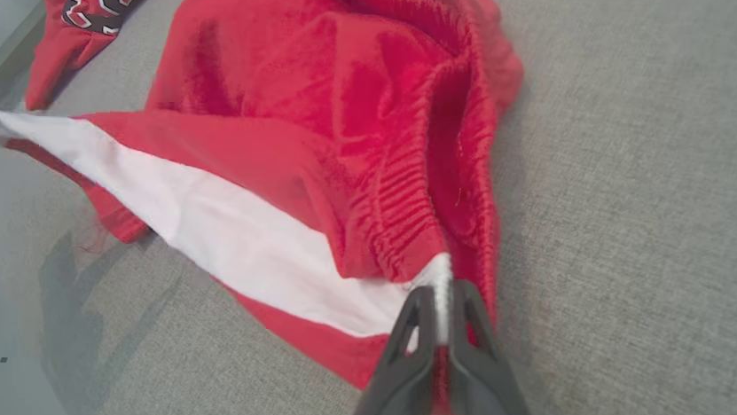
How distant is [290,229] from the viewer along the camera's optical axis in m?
0.15

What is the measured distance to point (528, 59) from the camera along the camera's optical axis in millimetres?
165

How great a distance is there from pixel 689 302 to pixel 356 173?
0.10 meters

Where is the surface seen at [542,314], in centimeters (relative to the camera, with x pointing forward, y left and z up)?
(11.9, -4.9, -3.1)

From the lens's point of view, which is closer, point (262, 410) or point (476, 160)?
point (476, 160)

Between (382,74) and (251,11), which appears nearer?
(382,74)

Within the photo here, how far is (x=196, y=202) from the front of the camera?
0.17m

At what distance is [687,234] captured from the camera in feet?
0.35

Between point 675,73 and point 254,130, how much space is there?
0.458 ft

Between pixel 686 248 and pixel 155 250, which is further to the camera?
pixel 155 250

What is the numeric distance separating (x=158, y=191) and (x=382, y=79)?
96mm

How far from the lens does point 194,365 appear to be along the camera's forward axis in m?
0.19

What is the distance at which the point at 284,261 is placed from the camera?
14.6 cm

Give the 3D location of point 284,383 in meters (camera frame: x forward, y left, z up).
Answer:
(0.160, 0.029, -0.062)

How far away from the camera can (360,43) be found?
139mm

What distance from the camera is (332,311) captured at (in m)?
0.13

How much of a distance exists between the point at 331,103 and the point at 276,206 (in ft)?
0.13

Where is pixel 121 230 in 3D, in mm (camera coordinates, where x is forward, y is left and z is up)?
(251, 128, -13)

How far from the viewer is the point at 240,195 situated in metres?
0.16

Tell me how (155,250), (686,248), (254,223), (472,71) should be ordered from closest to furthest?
(686,248), (472,71), (254,223), (155,250)

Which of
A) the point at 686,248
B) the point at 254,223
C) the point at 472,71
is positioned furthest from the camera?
the point at 254,223

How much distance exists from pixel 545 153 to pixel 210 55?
0.429ft
